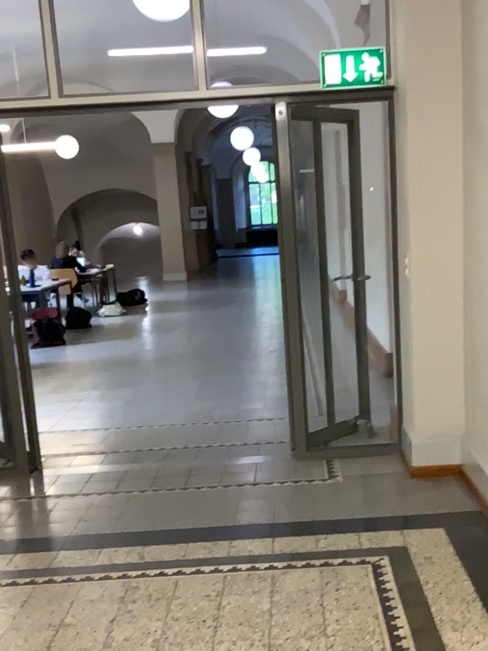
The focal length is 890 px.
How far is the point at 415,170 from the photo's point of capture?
15.7ft

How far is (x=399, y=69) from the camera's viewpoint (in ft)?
15.8

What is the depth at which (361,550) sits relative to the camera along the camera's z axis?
390 centimetres

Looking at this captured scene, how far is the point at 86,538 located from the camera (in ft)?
14.0

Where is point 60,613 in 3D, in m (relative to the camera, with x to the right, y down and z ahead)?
(-0.72, 1.13, 3.47)

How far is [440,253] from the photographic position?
15.7ft

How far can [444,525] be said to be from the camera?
4107mm

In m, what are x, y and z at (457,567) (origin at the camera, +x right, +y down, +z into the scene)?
(0.88, 1.00, 3.59)

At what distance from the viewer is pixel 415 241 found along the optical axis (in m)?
4.83

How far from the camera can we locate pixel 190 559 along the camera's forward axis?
13.0 feet

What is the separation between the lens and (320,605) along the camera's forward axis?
3.36 meters
